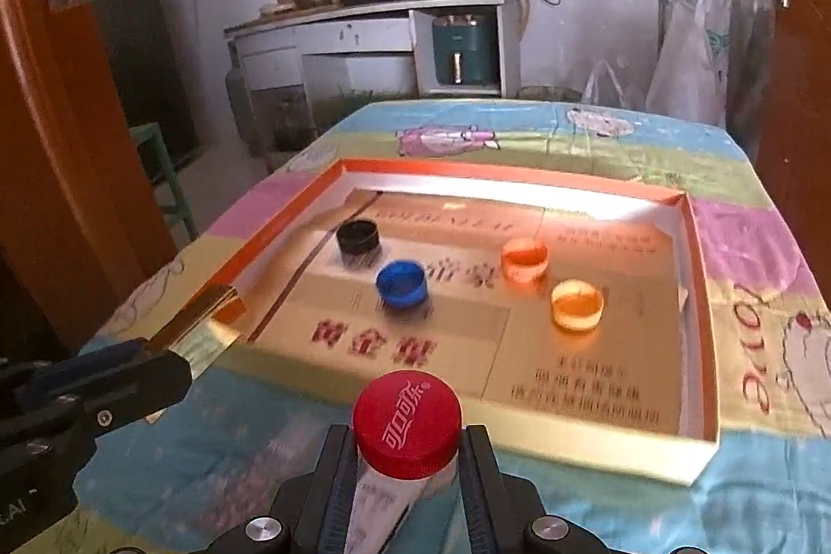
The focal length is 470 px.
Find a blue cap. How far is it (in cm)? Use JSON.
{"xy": [401, 282], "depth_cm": 28.2}
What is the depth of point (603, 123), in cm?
51.7
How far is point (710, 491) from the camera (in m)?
0.174
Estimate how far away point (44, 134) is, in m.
0.244
